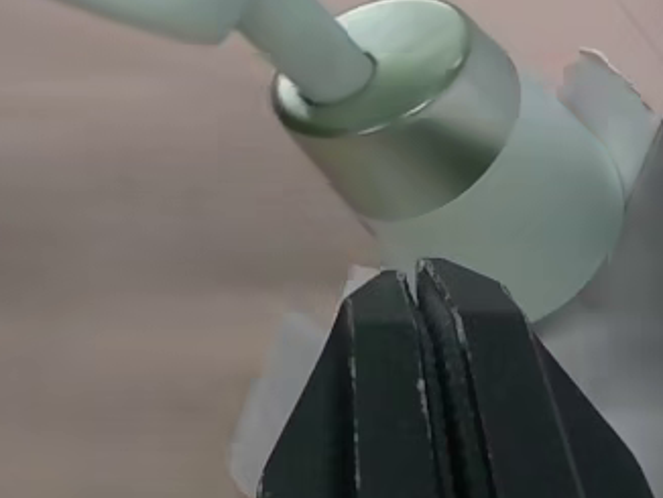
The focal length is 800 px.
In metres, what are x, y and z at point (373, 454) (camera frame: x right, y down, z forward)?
(0.003, 0.016, 0.063)

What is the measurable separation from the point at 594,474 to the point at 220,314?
0.601ft

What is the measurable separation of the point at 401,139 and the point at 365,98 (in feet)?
0.041

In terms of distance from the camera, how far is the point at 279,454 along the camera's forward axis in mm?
68

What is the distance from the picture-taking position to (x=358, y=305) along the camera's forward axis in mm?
78

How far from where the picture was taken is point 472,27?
0.541 feet

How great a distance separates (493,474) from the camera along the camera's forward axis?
0.060m

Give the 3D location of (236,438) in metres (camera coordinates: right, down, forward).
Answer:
(-0.024, 0.047, 0.203)

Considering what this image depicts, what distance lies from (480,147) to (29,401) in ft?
0.424

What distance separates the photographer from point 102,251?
249mm

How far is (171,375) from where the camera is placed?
215 mm

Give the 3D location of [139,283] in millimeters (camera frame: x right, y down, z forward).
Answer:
(-57, 10, 240)

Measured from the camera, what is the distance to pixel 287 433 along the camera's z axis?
0.070 m

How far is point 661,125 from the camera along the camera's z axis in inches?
6.46

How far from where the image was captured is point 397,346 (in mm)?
72
